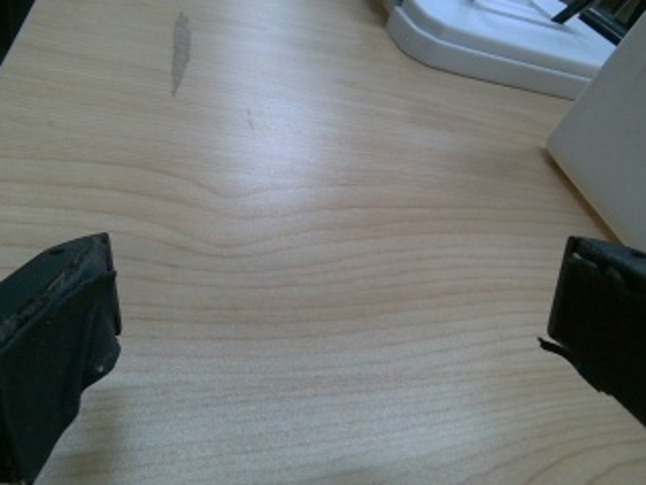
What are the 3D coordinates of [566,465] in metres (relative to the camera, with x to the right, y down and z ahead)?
(0.070, 0.064, 0.131)

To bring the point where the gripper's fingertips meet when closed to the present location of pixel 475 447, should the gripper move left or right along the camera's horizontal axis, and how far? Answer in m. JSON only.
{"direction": "right", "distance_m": 0.041}

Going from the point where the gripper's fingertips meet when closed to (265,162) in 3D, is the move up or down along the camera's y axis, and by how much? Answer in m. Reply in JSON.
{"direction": "up", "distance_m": 0.035}

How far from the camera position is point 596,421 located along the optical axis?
0.146 m

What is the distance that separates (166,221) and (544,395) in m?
0.135

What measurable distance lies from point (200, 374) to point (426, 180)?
0.142 metres

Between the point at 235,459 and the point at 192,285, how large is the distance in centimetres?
5.0

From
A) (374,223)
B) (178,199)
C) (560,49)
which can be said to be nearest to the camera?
(178,199)

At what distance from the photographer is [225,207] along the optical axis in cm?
15.5

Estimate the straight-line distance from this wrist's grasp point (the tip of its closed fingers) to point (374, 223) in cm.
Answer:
6.7

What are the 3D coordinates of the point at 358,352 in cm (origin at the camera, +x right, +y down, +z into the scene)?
(1.0, 3.3, 13.2)

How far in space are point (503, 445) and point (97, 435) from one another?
0.354 ft

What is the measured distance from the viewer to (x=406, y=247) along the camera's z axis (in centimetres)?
17.3

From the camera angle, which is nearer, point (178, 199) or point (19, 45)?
point (178, 199)

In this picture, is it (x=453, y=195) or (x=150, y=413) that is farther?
(x=453, y=195)

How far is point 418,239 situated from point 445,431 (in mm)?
76

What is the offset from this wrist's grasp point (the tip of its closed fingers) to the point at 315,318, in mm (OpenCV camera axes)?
(-3, 21, 24)

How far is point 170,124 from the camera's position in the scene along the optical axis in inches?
6.93

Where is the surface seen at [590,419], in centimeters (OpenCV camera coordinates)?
(8.5, 5.6, 14.6)

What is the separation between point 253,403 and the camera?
111 mm

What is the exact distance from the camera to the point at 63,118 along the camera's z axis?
0.517ft

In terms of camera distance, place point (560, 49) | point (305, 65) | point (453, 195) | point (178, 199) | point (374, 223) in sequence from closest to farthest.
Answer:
point (178, 199) → point (374, 223) → point (453, 195) → point (305, 65) → point (560, 49)

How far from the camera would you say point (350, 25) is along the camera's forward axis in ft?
1.056

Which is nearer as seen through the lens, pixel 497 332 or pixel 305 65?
pixel 497 332

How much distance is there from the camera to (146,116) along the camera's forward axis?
174 mm

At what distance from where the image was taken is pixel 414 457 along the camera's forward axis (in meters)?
0.116

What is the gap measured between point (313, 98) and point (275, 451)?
17.7cm
